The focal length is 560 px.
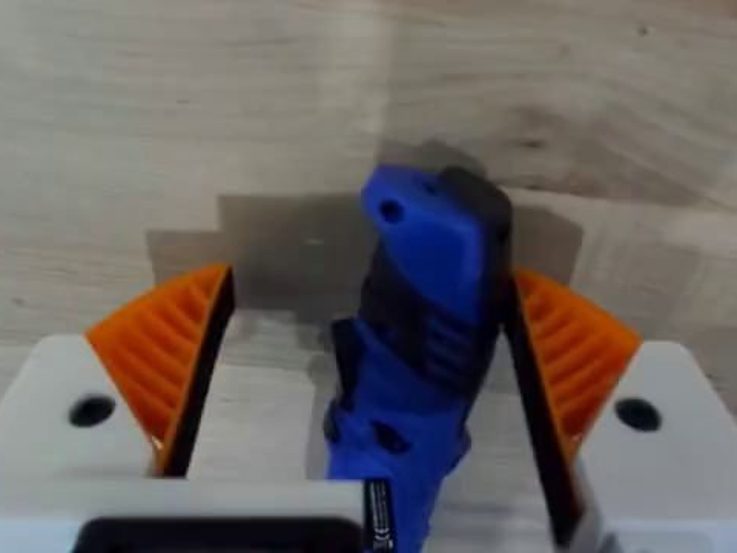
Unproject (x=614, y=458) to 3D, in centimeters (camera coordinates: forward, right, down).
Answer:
(11.0, 4.8, 3.5)

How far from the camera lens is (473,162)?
166 millimetres

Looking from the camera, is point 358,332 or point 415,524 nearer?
point 358,332

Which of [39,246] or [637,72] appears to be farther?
[39,246]

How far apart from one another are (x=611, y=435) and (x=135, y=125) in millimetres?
146

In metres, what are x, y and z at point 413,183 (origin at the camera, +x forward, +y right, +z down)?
(0.179, 0.014, -0.030)

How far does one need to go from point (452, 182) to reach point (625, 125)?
0.051 meters

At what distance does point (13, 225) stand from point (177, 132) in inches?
2.60

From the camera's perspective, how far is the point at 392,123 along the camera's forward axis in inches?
6.28

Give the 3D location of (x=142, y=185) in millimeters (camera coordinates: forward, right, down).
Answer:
(170, -69, -28)

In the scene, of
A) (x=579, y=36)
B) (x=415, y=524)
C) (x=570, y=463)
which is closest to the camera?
(x=570, y=463)

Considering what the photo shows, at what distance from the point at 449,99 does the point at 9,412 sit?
0.426ft

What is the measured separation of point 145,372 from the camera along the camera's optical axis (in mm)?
131

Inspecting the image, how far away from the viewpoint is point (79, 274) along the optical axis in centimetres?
18.8

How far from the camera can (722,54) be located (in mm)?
150

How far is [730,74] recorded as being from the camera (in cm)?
15.3

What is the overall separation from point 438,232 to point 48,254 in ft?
0.420

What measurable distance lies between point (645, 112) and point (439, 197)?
0.202 feet

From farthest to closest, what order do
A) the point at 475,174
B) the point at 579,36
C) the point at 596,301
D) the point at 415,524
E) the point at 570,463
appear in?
the point at 415,524 > the point at 596,301 > the point at 475,174 > the point at 579,36 > the point at 570,463

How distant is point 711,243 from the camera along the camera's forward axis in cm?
18.1

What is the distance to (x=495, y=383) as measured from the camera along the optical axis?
21.6cm

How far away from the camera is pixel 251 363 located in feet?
0.688

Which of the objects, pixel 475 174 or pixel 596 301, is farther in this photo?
pixel 596 301
